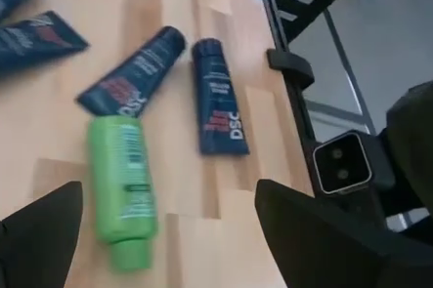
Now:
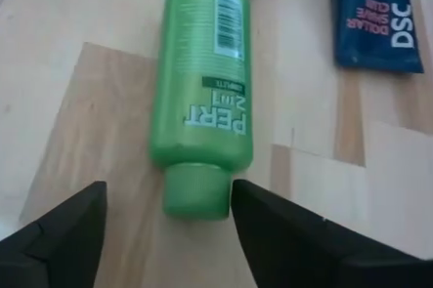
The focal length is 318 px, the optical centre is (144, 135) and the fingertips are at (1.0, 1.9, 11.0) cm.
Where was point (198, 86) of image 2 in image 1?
[122, 192]
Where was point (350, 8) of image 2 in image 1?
[206, 117]
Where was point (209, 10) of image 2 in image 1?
[120, 138]
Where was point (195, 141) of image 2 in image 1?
[126, 227]
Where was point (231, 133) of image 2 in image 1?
[144, 218]
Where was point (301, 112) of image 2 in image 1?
[182, 189]
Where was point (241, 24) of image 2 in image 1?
[142, 146]
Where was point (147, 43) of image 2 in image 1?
[81, 152]
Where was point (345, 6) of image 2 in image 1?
[203, 115]
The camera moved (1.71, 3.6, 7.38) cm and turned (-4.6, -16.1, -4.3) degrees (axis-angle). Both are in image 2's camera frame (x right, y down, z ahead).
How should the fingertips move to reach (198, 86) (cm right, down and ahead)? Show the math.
Match in image 1: (122, 192)
Lens distortion: small
Corrected for the turn = (122, 192) rotated by (4.6, 16.1, 4.3) degrees = (209, 168)
Parallax in y = 168 − 86 = 82 px
Pixels from centre = 168 − 135 = 33 px
Depth = (focal length × move down − pixels from centre × move ahead) ÷ parallax = (318 × 3.6 − 33 × 7.38) ÷ 82 = (1144.8 − 243.54) ÷ 82 = 901.26 ÷ 82 = 11.0 cm
Right of the camera = (x − centre x) × depth ÷ focal length = (198 − 144) × 11.0 ÷ 318 = 1.9 cm
Down from the camera = (y − centre y) × depth ÷ focal length = (86 − 135) × 11.0 ÷ 318 = -1.7 cm
Offset = (right, down, depth) − fingertips = (1.9, -1.7, 11.0) − (1.0, 1.9, 11.0) = (0.9, -3.6, 0.0) cm
If I closed now, would that point be between the fingertips? no
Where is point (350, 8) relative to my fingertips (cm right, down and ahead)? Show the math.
Match in image 1: (206, 117)
Lens distortion: small
Corrected for the turn = (206, 117) rotated by (4.6, 16.1, 4.3) degrees = (310, 97)
Parallax in y = 97 − 8 = 89 px
Pixels from centre = 97 − 135 = -38 px
Depth = (focal length × move down − pixels from centre × move ahead) ÷ parallax = (318 × 3.6 − (-38) × 7.38) ÷ 89 = (1144.8 − (-280.44)) ÷ 89 = 1425.24 ÷ 89 = 16.0 cm
Right of the camera ≈ 10.5 cm
Down from the camera ≈ -6.5 cm
Offset = (right, down, depth) − fingertips = (10.5, -6.5, 16.0) − (1.0, 1.9, 11.0) = (9.5, -8.4, 5.0) cm
If I closed now, would that point be between the fingertips? no
